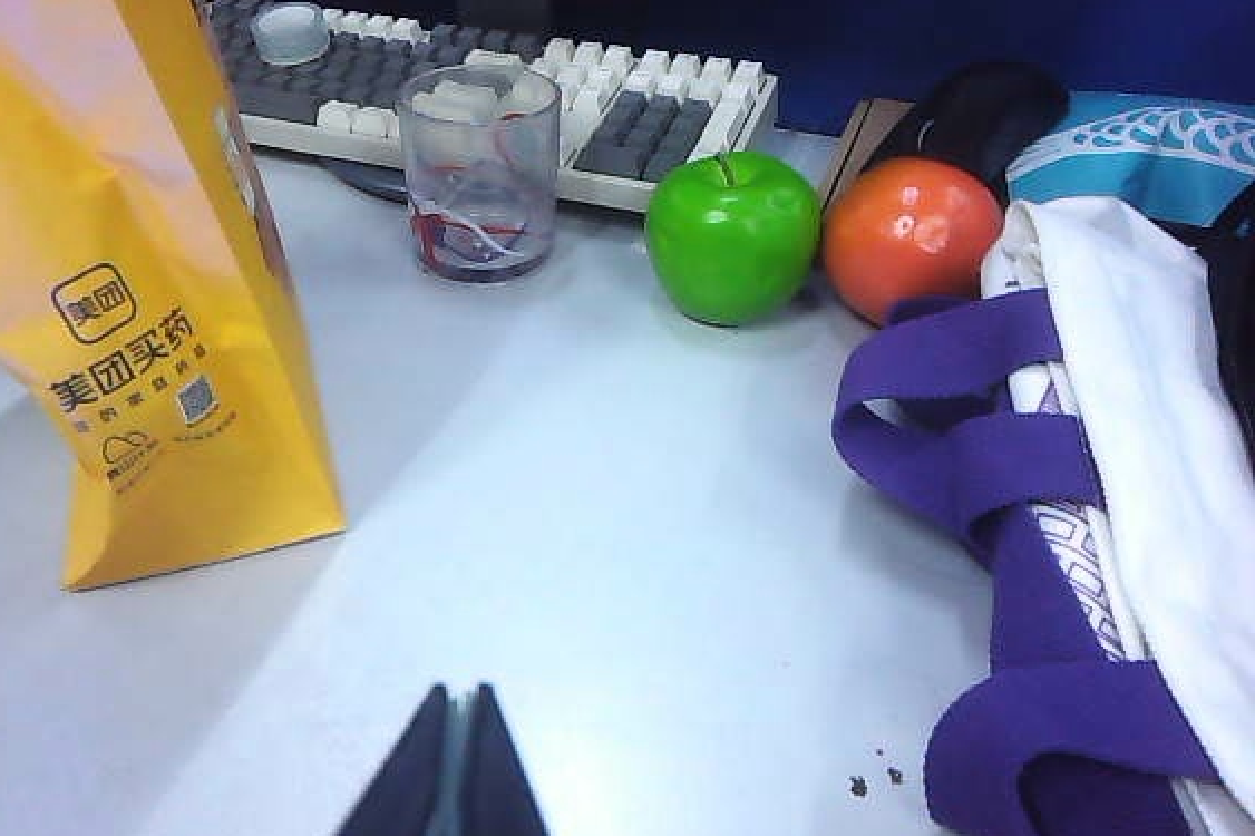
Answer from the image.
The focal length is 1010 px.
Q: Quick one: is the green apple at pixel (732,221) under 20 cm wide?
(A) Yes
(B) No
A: A
